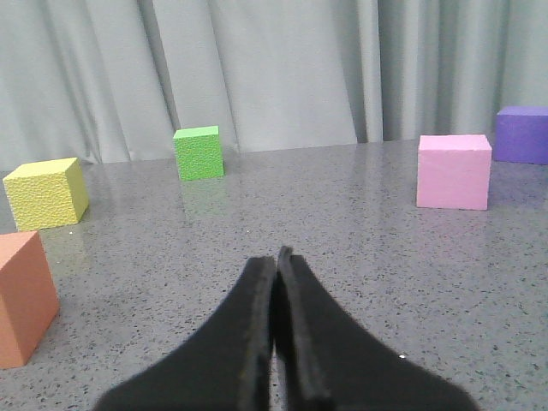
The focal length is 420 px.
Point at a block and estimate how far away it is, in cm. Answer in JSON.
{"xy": [46, 193], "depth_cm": 44.2}
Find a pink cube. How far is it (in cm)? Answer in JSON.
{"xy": [454, 162], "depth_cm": 39.3}
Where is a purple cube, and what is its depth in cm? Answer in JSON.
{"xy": [522, 126], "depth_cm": 50.9}
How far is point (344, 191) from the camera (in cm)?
48.4
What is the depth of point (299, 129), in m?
0.691
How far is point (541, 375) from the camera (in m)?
0.210
